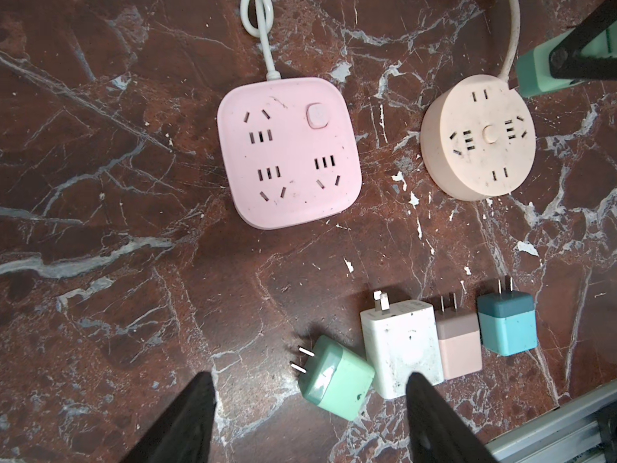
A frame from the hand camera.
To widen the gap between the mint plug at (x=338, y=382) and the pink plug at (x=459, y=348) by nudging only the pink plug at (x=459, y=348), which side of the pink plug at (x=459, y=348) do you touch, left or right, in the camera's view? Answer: Left.
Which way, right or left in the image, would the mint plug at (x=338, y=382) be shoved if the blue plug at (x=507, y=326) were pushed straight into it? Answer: Left.
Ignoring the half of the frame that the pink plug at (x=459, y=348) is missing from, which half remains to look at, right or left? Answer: Right.
